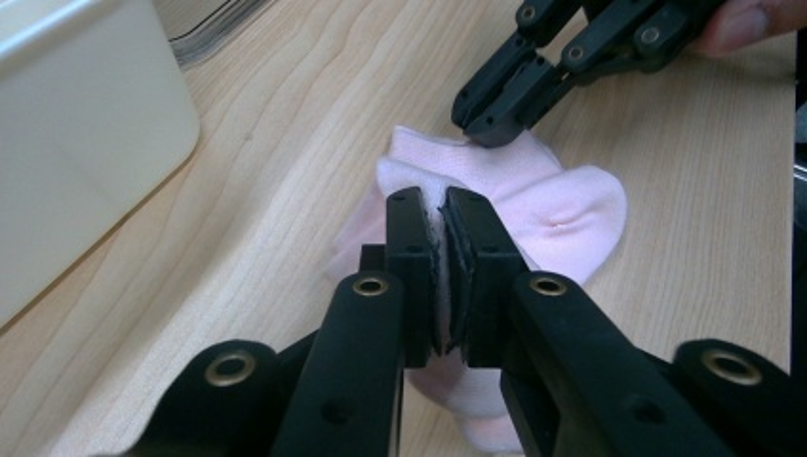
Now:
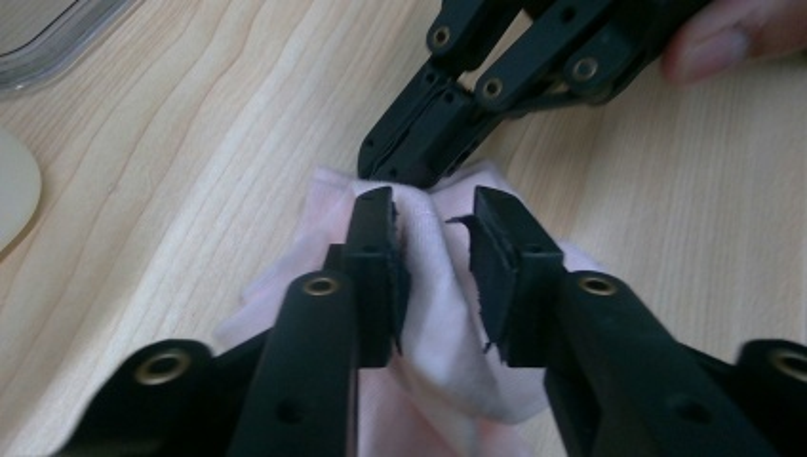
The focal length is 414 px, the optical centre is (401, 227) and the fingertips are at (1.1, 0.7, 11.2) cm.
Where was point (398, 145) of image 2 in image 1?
[496, 96]
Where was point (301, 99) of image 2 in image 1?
[391, 83]
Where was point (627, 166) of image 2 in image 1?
[644, 148]
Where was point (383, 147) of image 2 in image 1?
[477, 98]
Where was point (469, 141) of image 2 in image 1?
[551, 98]
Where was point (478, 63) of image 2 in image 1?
[548, 41]
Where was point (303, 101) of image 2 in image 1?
[392, 85]
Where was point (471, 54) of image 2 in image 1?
[545, 31]
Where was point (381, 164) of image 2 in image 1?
[478, 114]
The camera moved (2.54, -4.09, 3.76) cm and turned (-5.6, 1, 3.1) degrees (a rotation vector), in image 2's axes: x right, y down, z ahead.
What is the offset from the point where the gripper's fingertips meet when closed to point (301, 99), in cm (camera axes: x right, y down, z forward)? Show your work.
In image 1: (391, 83)
Lens distortion: small
With the camera's turn undone = (391, 83) rotated by (5.6, -1, -3.1) degrees = (374, 37)
Disparity in x = 374 − 301 = 73 px
Pixels from centre = 374 − 401 = -27 px
Depth = (focal length × move right − pixels from centre × move ahead) ÷ disparity = (414 × 2.54 − (-27) × 3.76) ÷ 73 = (1051.56 − (-101.52)) ÷ 73 = 1153.08 ÷ 73 = 15.8 cm
Right of the camera = (x − centre x) × depth ÷ focal length = (301 − 401) × 15.8 ÷ 414 = -3.8 cm
Down from the camera = (y − centre y) × depth ÷ focal length = (99 − 227) × 15.8 ÷ 414 = -4.9 cm
Offset = (right, down, depth) − fingertips = (-3.8, -4.9, 15.8) − (1.1, 0.7, 11.2) = (-4.9, -5.6, 4.6) cm
Between the fingers? no
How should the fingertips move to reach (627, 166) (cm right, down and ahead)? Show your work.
In image 1: (644, 148)
Lens distortion: small
With the camera's turn undone = (644, 148) rotated by (5.6, -1, -3.1) degrees = (635, 93)
Disparity in y = 93 − 166 = -73 px
Pixels from centre = 93 − 227 = -134 px
Depth = (focal length × move down − pixels from centre × move ahead) ÷ disparity = (414 × (-4.09) − (-134) × 3.76) ÷ (-73) = (-1693.26 − (-503.84)) ÷ (-73) = -1189.42 ÷ (-73) = 16.3 cm
Right of the camera = (x − centre x) × depth ÷ focal length = (627 − 401) × 16.3 ÷ 414 = 8.9 cm
Down from the camera = (y − centre y) × depth ÷ focal length = (166 − 227) × 16.3 ÷ 414 = -2.4 cm
Offset = (right, down, depth) − fingertips = (8.9, -2.4, 16.3) − (1.1, 0.7, 11.2) = (7.8, -3.1, 5.1) cm
Between the fingers? no
